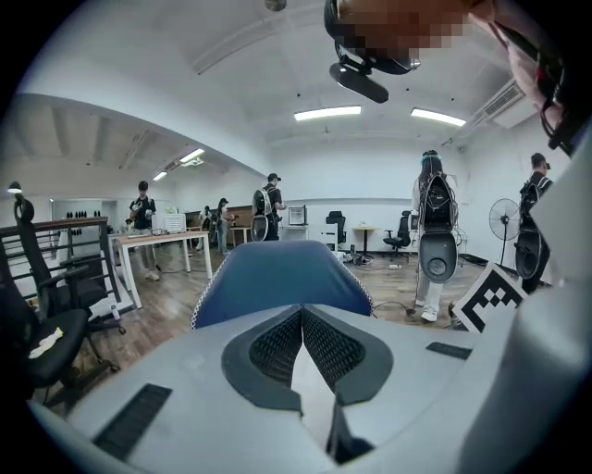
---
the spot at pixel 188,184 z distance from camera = 4.69 metres
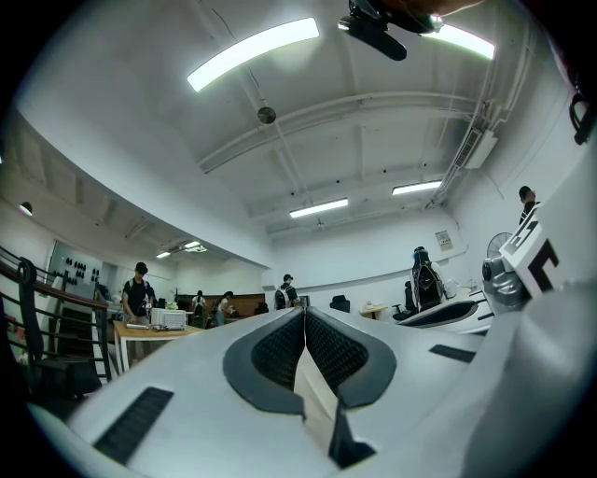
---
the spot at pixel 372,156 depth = 2.26 metres
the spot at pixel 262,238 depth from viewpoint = 3.77 metres
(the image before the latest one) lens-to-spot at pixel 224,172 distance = 4.20 metres
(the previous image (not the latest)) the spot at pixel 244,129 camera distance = 2.42 metres
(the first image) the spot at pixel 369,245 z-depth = 3.33 metres
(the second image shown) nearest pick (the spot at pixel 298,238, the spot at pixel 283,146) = the spot at pixel 283,146
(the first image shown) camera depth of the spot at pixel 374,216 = 3.21 metres
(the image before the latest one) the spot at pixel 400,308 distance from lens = 1.11 metres
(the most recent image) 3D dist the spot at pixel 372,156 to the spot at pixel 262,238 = 3.23 metres
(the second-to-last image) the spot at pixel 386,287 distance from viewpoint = 1.59 metres
